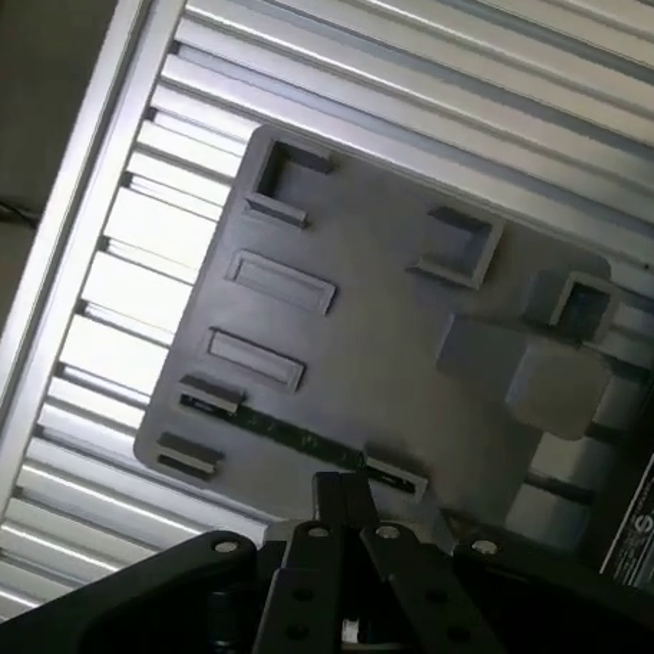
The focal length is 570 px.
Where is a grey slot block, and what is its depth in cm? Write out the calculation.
Position in the image: (261, 274)
Edge pixels: (233, 263), (330, 301)
Size in pixels = sqrt((330 - 233)**2 + (301 - 263)**2) = 104 px
Real size ~ 5.7 cm
Depth = focal length * real size / size in pixels = 570 * 5.7 / 104 = 31.2 cm
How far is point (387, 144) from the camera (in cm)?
32.1
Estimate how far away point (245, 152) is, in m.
0.32
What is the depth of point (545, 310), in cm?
29.0
